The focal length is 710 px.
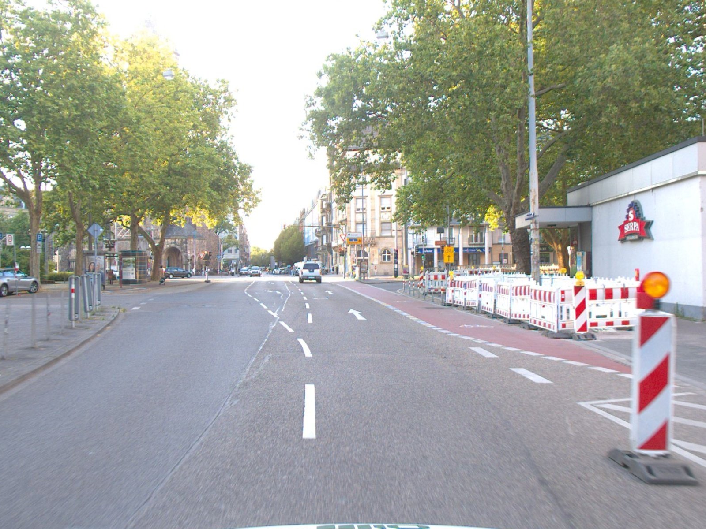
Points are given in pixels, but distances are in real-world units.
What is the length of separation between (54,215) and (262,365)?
54817 millimetres

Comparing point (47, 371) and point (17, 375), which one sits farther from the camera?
point (47, 371)

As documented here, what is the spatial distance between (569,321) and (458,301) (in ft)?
36.8

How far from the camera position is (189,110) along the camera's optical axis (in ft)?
200

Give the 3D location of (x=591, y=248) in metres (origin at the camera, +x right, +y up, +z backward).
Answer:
(9.14, 0.59, -27.61)

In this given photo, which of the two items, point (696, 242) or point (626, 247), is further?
point (626, 247)

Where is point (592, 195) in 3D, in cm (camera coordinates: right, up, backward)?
(902, 248, -2709)

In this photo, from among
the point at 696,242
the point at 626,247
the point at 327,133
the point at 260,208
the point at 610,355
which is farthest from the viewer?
the point at 260,208

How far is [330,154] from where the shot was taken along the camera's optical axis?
36.6 metres

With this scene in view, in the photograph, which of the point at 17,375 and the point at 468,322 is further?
the point at 468,322

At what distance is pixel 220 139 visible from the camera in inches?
2918

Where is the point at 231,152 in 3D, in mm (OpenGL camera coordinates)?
(-10988, 9658, -64038)

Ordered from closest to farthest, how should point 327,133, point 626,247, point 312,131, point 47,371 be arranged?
point 47,371 < point 626,247 < point 327,133 < point 312,131

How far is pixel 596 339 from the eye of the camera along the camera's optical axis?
622 inches

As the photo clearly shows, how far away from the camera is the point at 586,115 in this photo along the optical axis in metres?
27.9

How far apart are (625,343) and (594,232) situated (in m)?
12.7

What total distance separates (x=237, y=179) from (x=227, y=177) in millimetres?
901

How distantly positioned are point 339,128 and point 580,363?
27040 millimetres

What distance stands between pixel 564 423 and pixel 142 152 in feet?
140

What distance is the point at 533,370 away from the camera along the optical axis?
36.7ft

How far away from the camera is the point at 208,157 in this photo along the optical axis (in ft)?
170

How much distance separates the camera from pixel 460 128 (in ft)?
82.8

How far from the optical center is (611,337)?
16066 millimetres
